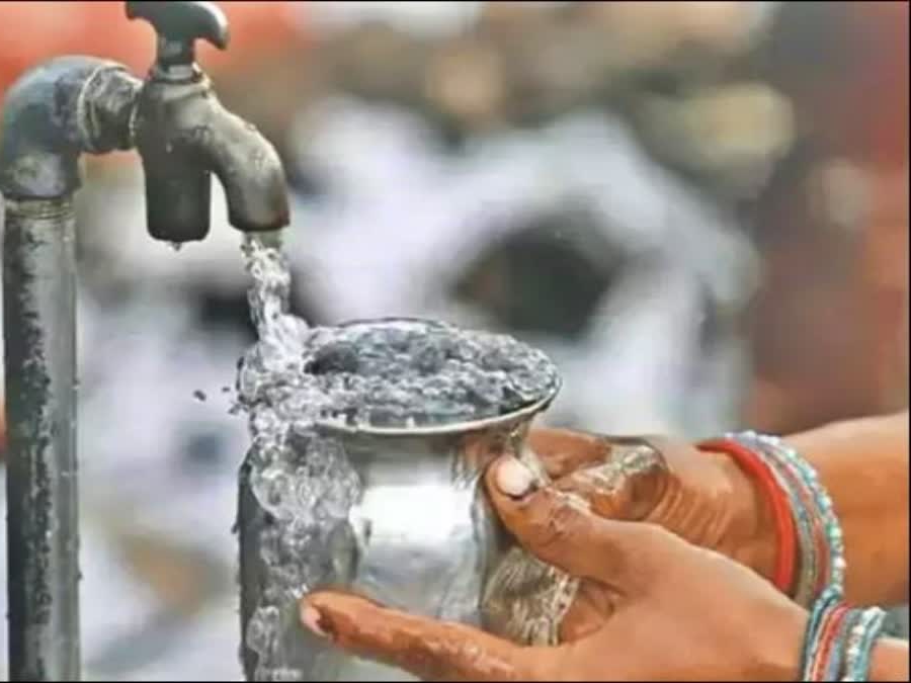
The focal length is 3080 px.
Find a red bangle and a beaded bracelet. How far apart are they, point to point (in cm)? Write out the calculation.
Red bangle: at (772, 503), depth ≈ 99.9 cm
Beaded bracelet: at (809, 514), depth ≈ 99.4 cm
Offset in the image plane ≈ 1.2 cm
Depth offset = 99.9 − 99.4 = 0.5 cm
Distance = √(offset in the image plane² + depth offset²) = √(1.2² + 0.5²) = 1.3 cm
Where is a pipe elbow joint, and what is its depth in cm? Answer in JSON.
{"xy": [60, 125], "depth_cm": 98.3}
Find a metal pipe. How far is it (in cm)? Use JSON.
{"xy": [48, 344], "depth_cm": 101.4}
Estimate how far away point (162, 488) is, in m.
1.180
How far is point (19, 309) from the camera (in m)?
1.009
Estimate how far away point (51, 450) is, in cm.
102.7
